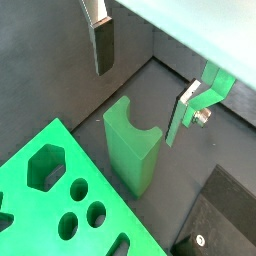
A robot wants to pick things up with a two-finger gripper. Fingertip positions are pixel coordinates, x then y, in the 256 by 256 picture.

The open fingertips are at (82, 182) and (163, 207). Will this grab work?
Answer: No

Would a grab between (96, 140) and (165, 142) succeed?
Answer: Yes

